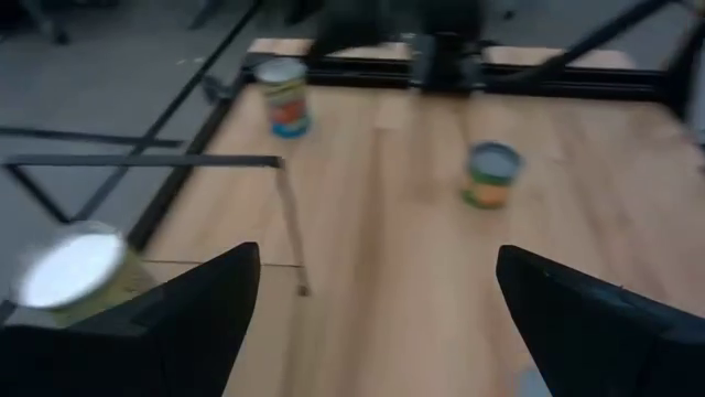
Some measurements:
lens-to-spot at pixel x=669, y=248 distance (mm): 404
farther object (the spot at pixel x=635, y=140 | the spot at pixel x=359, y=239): spot at pixel x=635, y=140
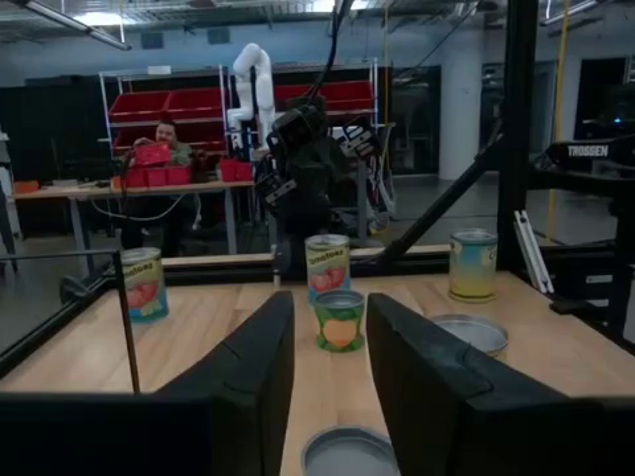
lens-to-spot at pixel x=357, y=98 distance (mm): 3536
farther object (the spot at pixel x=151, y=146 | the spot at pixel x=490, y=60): spot at pixel x=490, y=60
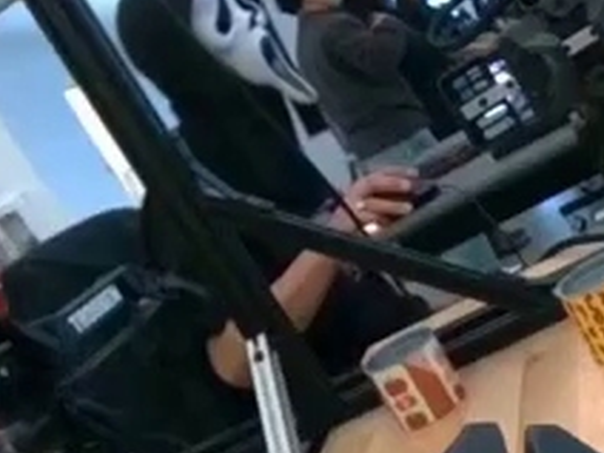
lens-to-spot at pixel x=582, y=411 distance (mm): 578
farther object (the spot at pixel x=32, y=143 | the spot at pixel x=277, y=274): spot at pixel x=32, y=143
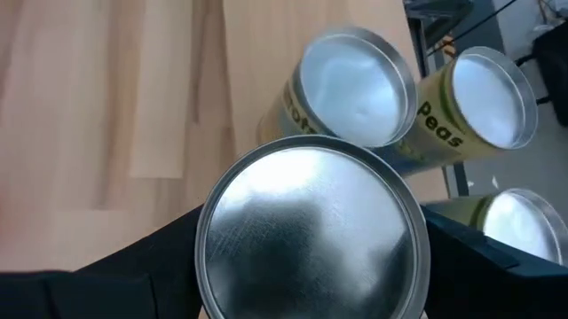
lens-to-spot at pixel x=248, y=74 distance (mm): 240
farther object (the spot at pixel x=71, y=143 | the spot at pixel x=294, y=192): spot at pixel x=71, y=143
